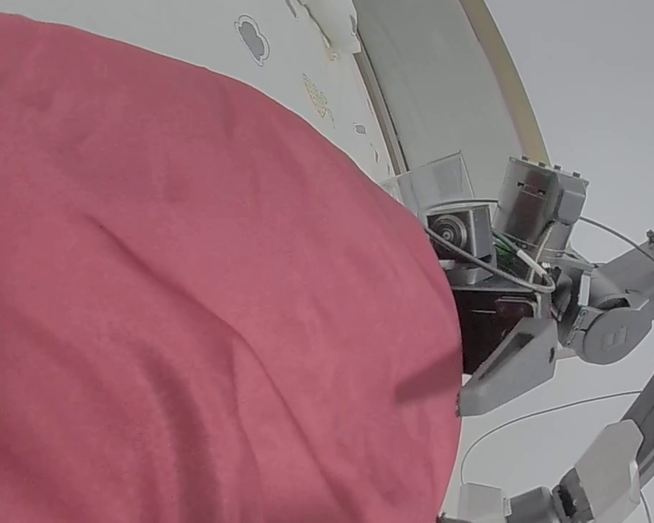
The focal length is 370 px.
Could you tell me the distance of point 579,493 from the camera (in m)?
0.373

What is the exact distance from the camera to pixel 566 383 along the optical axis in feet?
2.846

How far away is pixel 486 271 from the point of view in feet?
0.725

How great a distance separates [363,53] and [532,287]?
41.77 inches

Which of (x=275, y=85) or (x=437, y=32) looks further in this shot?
(x=437, y=32)

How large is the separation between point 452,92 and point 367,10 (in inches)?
13.75

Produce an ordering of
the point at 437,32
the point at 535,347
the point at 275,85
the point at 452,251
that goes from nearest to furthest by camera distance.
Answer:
the point at 535,347 → the point at 452,251 → the point at 275,85 → the point at 437,32

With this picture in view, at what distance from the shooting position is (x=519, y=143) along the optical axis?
948 mm

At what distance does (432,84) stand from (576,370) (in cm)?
81.8

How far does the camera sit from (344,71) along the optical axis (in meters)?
0.726

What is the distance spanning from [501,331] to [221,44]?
0.845 feet

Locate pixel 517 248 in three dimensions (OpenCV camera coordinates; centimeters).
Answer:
(12.5, -1.1, 24.2)

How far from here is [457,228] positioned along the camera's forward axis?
0.217m

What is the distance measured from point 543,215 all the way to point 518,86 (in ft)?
3.214

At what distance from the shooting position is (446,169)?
1.955 ft

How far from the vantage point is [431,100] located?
3.298 ft

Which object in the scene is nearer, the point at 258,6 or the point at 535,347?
the point at 535,347

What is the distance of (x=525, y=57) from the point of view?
3.431ft

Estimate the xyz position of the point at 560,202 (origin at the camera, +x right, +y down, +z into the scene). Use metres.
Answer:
(0.147, -0.041, 0.226)

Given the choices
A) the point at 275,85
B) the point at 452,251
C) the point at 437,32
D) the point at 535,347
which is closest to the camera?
the point at 535,347

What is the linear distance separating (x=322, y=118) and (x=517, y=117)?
2.505 feet

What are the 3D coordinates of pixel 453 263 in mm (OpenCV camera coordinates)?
(75, 0, 225)

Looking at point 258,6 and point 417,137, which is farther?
point 417,137
